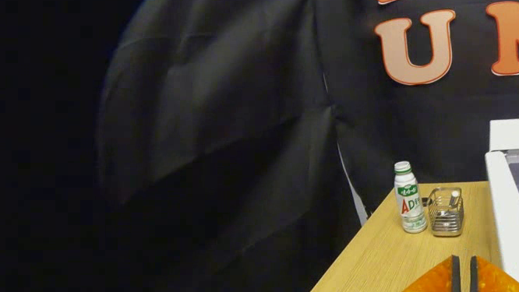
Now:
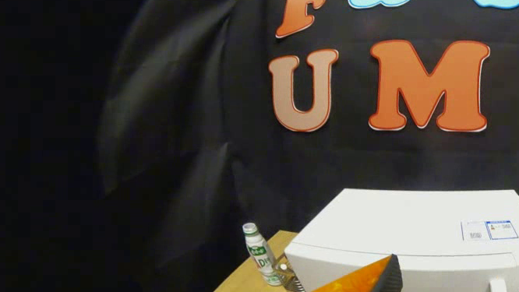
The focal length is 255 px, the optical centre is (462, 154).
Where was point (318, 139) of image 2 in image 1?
[440, 90]
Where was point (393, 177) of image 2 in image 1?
hidden
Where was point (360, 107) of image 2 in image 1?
[478, 58]
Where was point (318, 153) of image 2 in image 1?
[438, 102]
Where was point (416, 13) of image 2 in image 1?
out of view
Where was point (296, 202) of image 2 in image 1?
[413, 153]
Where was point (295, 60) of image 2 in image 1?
[407, 21]
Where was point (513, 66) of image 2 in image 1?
out of view
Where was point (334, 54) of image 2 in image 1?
[451, 13]
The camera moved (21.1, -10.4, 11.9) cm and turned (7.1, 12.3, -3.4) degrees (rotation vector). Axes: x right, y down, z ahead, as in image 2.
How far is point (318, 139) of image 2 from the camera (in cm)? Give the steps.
Same point in image 1: (440, 90)
Lens distortion: too large to triangulate
Depth by eye: about 71.4 cm
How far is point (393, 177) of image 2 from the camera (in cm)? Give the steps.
Same point in image 1: hidden, so can't triangulate
Depth by eye: about 75.4 cm
